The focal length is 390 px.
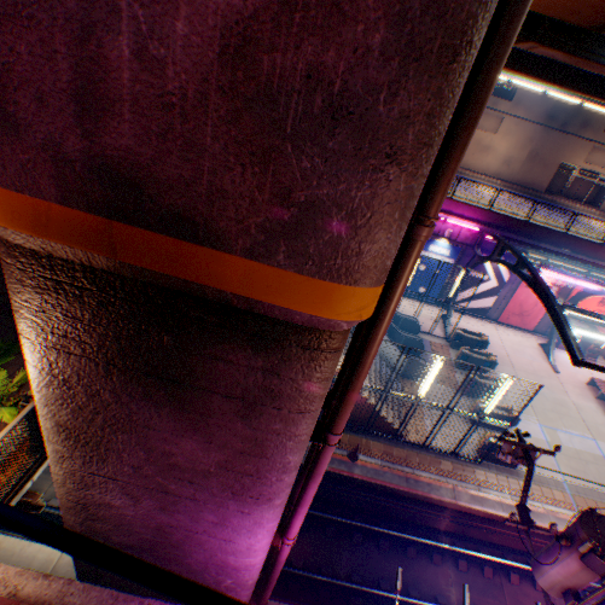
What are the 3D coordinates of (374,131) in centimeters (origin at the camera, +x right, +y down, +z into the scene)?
(43, -101, 230)

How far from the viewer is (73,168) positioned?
2.73 meters

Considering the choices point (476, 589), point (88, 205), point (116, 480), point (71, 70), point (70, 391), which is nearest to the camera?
point (71, 70)

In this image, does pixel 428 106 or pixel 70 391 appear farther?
pixel 70 391

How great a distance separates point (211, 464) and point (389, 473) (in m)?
12.2

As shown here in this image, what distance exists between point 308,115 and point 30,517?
7.31 ft

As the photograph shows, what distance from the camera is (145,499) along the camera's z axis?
16.2ft

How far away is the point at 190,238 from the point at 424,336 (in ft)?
72.8

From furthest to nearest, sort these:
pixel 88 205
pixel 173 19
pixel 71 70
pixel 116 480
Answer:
pixel 116 480
pixel 88 205
pixel 71 70
pixel 173 19

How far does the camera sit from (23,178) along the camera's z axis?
2.83m

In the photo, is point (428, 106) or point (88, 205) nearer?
point (428, 106)

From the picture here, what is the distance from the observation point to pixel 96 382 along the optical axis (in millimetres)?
3908

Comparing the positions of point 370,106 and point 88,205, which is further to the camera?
point 88,205

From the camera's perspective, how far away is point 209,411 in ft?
12.7

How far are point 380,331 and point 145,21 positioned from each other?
9.07ft

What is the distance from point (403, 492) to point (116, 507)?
12.0 metres

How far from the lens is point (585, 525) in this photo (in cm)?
615

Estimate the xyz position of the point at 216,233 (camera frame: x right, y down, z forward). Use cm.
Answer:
(-60, -48, 280)

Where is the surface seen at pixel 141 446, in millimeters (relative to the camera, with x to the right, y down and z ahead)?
(-1778, 1611, 4351)

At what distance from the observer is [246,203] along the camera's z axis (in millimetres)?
2648

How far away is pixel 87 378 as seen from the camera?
3.90m

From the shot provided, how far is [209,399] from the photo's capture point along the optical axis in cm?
379

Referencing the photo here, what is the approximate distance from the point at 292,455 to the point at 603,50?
11.9 meters
